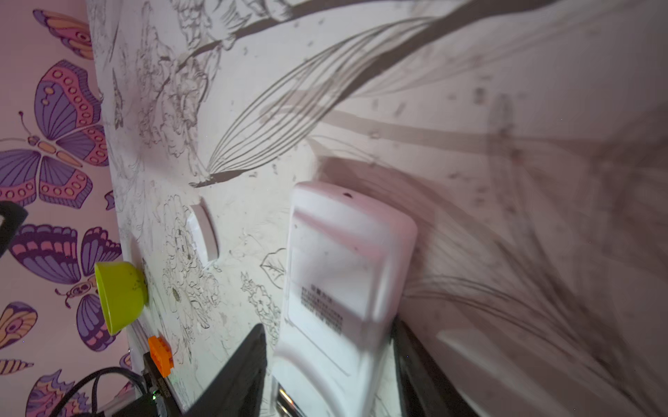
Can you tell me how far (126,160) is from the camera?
0.368m

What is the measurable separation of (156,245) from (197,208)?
7.08 inches

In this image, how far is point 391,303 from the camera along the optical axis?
8.6 cm

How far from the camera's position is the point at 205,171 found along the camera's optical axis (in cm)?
19.5

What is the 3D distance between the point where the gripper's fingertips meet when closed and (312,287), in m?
0.019

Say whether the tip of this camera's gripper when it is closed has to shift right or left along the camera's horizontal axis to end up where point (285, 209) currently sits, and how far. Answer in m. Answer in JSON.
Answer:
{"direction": "left", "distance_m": 0.024}

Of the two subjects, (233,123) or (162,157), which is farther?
(162,157)

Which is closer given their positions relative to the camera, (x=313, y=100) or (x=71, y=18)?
(x=313, y=100)

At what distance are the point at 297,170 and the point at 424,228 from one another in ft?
0.226

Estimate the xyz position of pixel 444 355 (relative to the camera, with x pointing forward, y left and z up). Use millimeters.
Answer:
(87, -43, -53)

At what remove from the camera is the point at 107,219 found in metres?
0.532

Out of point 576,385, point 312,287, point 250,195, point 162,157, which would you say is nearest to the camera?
point 576,385

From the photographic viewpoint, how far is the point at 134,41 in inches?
10.56

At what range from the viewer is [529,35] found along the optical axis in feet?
0.202

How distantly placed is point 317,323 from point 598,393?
0.285 feet

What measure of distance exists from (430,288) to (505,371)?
0.101ft

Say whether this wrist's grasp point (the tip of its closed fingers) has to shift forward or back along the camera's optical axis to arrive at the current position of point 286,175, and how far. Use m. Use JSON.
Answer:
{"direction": "forward", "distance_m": 0.036}

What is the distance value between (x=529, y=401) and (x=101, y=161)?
71.1 cm

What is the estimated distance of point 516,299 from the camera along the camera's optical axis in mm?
71

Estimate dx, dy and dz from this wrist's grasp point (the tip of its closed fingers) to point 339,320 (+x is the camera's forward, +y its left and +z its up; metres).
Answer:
(0.001, -0.006, 0.006)

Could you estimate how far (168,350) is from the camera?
1.176 feet

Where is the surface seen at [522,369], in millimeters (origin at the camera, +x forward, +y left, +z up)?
(72, -60, -48)

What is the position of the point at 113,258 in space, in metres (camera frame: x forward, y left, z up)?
(0.554, 0.505, -0.122)

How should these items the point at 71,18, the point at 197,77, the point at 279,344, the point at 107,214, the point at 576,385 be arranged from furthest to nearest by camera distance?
the point at 107,214 → the point at 71,18 → the point at 197,77 → the point at 279,344 → the point at 576,385

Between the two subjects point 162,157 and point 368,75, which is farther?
point 162,157

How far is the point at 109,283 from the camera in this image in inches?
13.80

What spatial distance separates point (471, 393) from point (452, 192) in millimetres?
67
